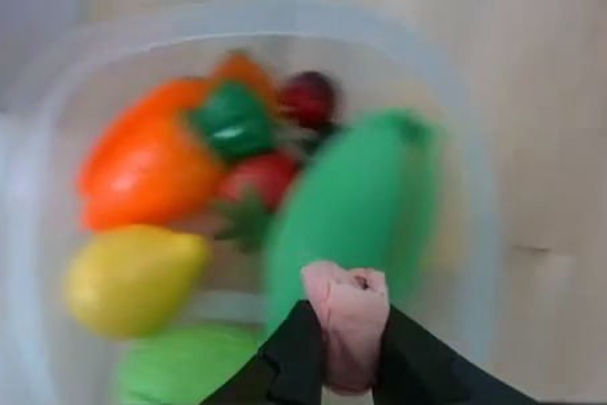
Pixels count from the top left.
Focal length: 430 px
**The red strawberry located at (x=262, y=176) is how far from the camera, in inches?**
That's 7.6 inches.

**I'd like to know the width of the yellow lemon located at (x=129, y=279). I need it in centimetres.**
roughly 5.6 centimetres

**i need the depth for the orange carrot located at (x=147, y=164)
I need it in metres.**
Looks like 0.182 metres.

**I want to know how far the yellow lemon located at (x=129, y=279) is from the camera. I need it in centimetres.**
Somewhere near 18.2 centimetres.

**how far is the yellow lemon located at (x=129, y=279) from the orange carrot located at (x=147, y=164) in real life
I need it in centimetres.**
It comes to 4.9 centimetres.

